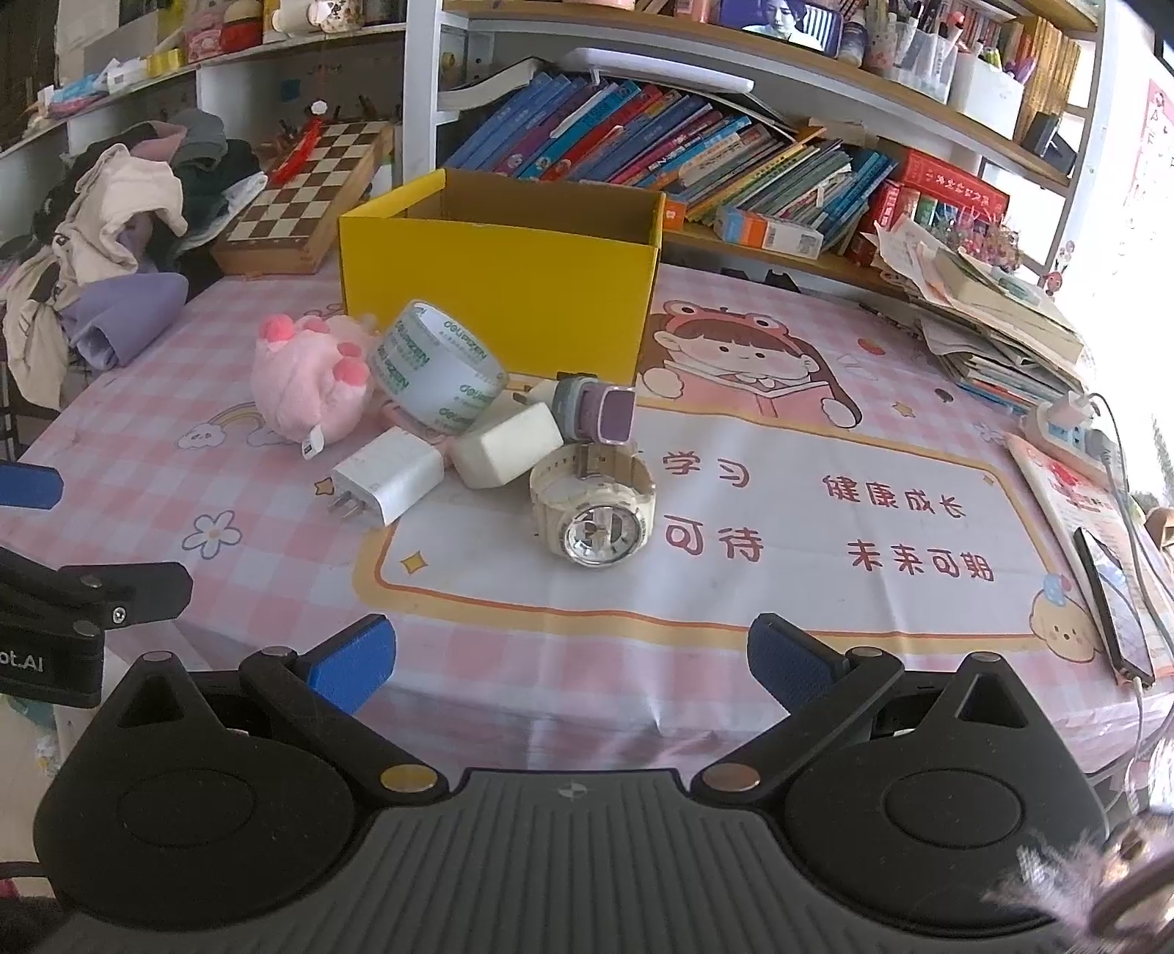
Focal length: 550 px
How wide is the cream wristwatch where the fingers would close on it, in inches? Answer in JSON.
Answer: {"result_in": 2.4}
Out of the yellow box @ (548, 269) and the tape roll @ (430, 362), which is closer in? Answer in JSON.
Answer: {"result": "tape roll"}
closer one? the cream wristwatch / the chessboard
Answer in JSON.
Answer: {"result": "cream wristwatch"}
